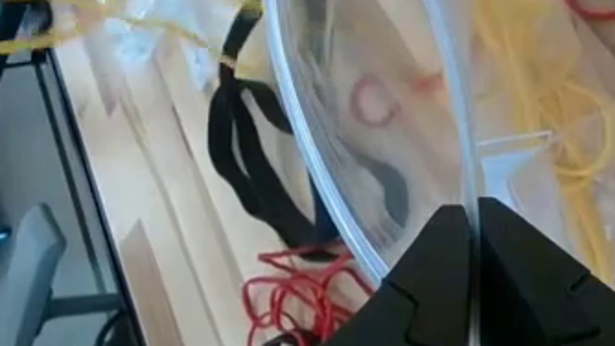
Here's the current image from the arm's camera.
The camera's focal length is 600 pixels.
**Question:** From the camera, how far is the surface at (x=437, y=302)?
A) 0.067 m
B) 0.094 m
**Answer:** A

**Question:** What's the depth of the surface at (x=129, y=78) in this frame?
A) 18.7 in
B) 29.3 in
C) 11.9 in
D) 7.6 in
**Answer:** A

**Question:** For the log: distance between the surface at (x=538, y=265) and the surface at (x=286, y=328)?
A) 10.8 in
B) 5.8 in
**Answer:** A

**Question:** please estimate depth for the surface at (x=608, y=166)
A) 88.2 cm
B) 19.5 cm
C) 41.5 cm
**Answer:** B

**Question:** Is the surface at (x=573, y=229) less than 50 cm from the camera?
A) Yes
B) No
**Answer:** A

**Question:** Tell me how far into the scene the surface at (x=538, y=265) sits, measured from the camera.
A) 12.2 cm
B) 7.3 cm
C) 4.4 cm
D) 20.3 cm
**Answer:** B

